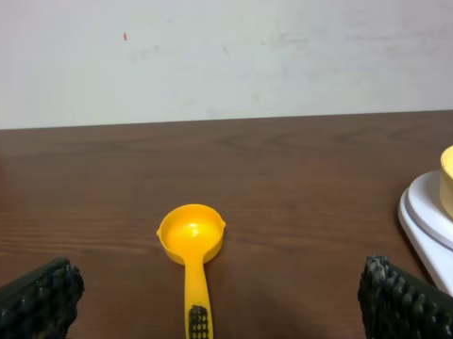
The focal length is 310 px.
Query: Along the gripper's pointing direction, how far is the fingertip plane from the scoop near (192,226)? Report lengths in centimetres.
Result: 20.0 cm along the approach axis.
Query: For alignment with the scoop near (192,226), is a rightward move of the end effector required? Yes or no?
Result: No
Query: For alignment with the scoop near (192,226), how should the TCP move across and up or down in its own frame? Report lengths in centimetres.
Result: Shift 3.3 cm to the left and 12.9 cm down.
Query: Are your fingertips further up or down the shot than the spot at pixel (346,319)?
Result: In the shot, the fingertips appear further up.
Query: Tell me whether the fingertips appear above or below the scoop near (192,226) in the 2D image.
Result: The fingertips appear below the scoop near (192,226) in the 2D image.
